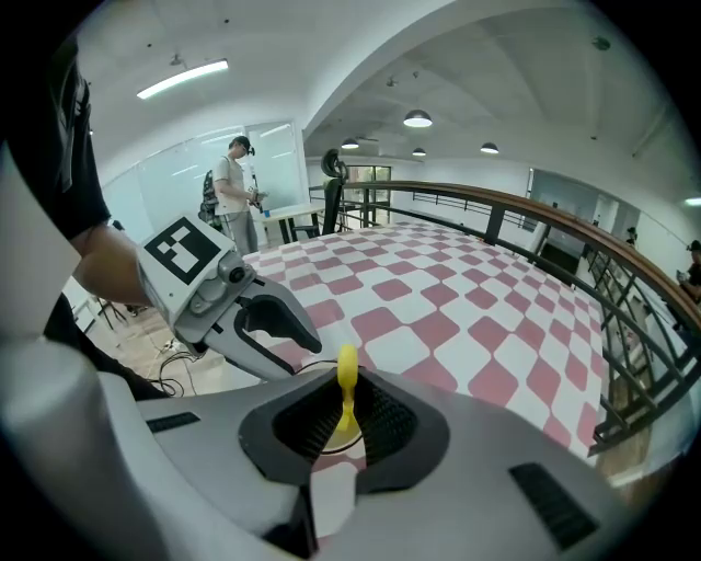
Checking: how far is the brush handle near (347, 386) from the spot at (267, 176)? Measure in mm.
The Euclidean distance from the brush handle near (347, 386) to the spot at (267, 176) measures 3659 mm.
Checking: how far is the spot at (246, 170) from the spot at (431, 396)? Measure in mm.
The real-world distance between the spot at (246, 170) and the spot at (431, 396) is approximately 3811 mm.
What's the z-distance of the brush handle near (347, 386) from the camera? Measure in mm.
The distance between the camera and the brush handle near (347, 386) comes out to 92 mm.
